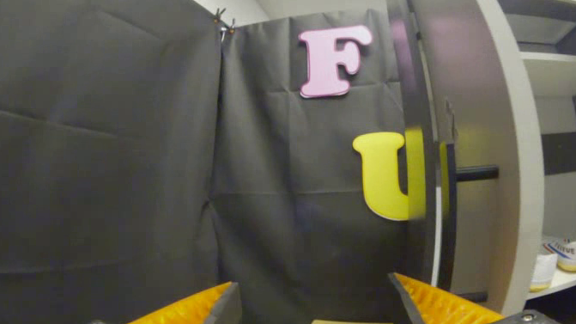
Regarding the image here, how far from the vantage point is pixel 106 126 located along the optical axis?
166 millimetres

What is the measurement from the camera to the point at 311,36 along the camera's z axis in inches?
10.24

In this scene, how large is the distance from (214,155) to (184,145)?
0.131 feet

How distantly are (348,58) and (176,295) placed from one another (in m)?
0.305

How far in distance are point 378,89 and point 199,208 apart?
0.215 metres

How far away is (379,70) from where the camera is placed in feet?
0.802

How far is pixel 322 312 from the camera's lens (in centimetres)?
25.9

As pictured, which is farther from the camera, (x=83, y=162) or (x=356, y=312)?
(x=356, y=312)

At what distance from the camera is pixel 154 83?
20.5 cm

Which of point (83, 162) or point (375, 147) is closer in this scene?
point (83, 162)

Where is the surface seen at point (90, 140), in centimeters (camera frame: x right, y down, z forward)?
(-13.7, -1.4, 15.4)

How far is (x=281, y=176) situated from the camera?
26.3 cm

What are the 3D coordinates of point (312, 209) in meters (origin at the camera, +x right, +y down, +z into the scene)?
(0.022, 0.051, 0.257)

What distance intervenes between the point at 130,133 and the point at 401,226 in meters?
0.249

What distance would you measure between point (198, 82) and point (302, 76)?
10.4 cm

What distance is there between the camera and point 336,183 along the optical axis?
0.253 metres

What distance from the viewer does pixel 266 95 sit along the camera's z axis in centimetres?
26.8

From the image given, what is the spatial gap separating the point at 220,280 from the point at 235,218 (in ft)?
0.273

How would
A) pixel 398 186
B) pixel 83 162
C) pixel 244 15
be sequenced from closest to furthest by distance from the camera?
pixel 83 162, pixel 398 186, pixel 244 15

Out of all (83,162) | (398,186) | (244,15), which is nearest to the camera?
(83,162)

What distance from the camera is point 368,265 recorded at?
244 millimetres

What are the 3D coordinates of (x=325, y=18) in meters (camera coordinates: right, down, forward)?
(0.039, -0.177, 0.259)

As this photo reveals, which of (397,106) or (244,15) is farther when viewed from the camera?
(244,15)
